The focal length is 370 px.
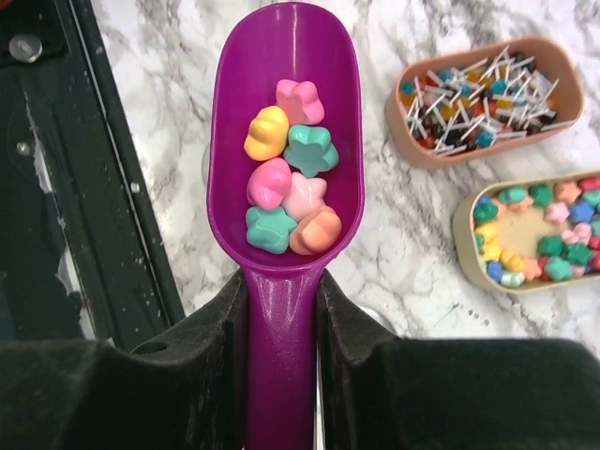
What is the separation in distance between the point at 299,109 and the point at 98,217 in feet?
0.921

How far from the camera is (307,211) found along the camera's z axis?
0.469 feet

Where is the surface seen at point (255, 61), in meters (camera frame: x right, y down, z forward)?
(-0.020, -0.070, 0.155)

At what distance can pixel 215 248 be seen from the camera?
352 millimetres

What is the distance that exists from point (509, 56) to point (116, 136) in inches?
16.13

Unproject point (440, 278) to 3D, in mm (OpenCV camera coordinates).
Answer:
(137, 51, 366)

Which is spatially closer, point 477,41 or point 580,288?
point 580,288

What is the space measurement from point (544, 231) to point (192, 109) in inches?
14.97

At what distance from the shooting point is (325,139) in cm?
14.3

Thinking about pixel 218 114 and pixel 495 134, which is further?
pixel 495 134

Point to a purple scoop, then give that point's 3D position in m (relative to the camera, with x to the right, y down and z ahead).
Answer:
(281, 47), at (-0.009, -0.078, 0.158)

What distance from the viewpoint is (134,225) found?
0.350 metres

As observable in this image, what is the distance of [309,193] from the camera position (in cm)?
14.5

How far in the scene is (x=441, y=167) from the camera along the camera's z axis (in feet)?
1.185

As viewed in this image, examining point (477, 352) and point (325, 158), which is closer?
point (477, 352)

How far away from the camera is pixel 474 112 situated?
36.8 centimetres

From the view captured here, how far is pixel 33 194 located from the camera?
0.342 metres

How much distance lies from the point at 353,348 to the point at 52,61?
435 mm
